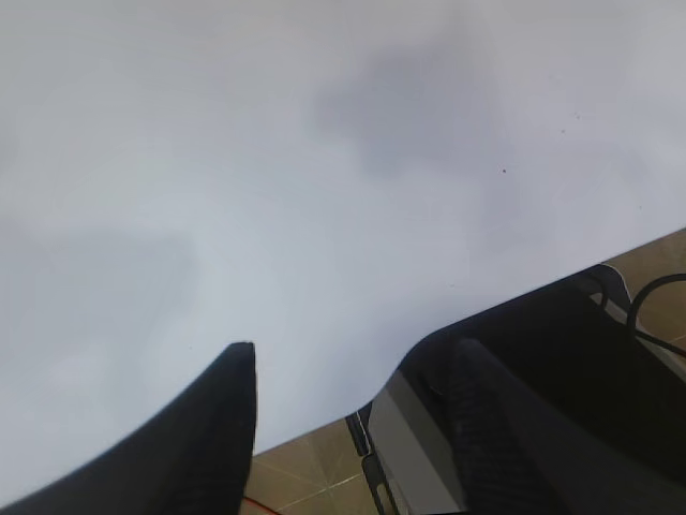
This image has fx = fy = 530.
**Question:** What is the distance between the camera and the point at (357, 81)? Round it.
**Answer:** Looks like 29 cm.

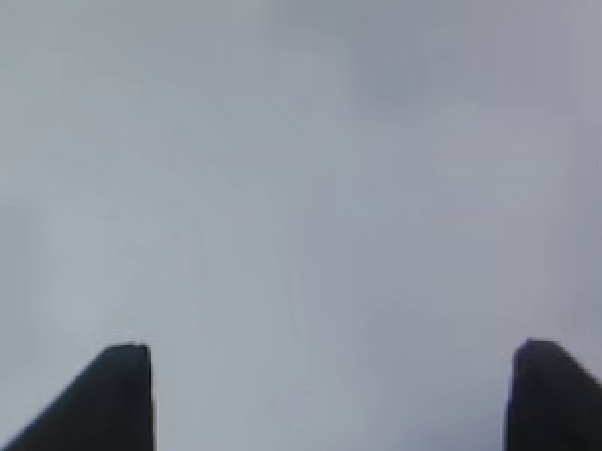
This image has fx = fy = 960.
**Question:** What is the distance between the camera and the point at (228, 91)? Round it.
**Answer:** Looks like 31 cm.

